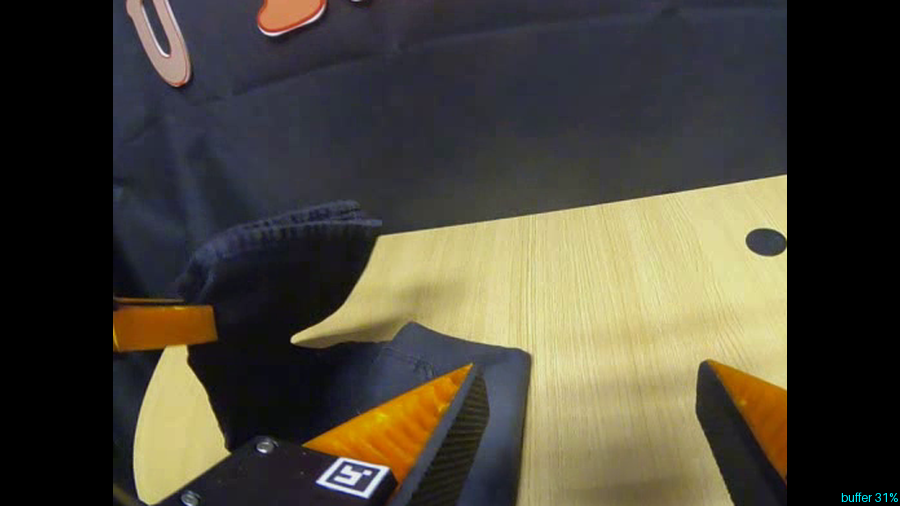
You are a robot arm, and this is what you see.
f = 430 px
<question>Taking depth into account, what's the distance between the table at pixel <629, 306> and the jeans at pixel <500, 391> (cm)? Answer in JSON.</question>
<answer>{"value_cm": 17.4}</answer>
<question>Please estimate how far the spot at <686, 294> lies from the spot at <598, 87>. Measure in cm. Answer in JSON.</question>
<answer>{"value_cm": 28.4}</answer>
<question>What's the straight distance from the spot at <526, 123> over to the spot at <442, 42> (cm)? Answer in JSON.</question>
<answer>{"value_cm": 15.1}</answer>
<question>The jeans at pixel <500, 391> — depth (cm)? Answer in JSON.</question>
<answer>{"value_cm": 36.2}</answer>
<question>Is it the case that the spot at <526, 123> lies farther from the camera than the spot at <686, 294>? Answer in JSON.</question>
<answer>{"value": true}</answer>
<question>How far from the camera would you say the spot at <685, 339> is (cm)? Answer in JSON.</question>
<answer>{"value_cm": 35.5}</answer>
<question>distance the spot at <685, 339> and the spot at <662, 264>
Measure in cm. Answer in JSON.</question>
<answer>{"value_cm": 11.9}</answer>
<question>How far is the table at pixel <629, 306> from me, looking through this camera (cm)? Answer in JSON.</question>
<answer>{"value_cm": 41.0}</answer>
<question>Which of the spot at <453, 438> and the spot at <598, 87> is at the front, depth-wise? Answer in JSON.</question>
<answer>{"value": "spot at <453, 438>"}</answer>
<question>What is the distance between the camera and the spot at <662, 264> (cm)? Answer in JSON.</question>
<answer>{"value_cm": 43.6}</answer>
